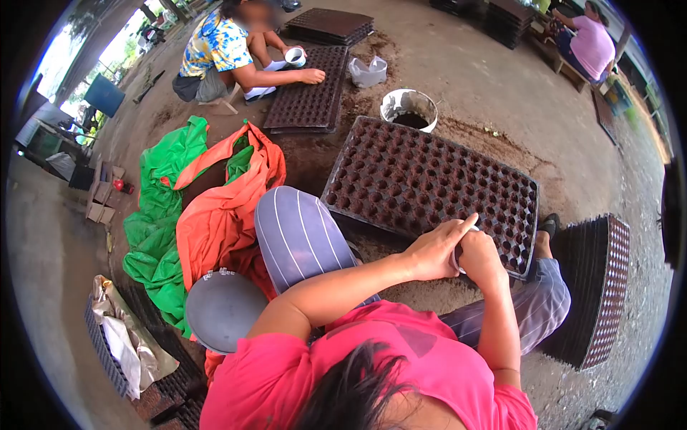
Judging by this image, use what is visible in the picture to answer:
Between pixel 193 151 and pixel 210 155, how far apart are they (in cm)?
16.3

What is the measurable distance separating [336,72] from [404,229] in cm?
88.6

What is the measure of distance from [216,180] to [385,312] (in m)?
1.021

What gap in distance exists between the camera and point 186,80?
730mm

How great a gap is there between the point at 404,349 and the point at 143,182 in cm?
160.5

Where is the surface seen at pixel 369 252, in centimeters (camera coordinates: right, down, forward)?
(8.7, 14.0, 80.0)

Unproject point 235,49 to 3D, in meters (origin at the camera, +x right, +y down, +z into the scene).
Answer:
(-0.444, -0.665, 0.622)

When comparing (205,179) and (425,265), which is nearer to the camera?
(425,265)

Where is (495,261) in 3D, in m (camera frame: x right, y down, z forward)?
(0.248, 0.079, 0.297)

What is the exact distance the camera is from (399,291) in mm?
738

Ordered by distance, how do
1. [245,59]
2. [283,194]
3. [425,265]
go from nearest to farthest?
[425,265] < [283,194] < [245,59]

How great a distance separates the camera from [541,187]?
740 millimetres

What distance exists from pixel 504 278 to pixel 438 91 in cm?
101.5

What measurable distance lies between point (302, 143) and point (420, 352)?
36.25 inches

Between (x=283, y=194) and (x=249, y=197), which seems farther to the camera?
(x=249, y=197)

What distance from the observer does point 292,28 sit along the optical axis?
1.319 meters

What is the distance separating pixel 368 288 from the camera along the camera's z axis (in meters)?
0.348

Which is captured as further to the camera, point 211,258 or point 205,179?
point 205,179

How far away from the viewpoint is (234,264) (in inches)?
29.46

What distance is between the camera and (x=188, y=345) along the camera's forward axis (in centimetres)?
84.4

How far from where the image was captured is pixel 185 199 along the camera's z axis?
1.017 meters

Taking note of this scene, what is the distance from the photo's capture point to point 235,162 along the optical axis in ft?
2.794

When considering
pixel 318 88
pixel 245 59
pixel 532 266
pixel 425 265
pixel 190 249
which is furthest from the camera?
pixel 318 88
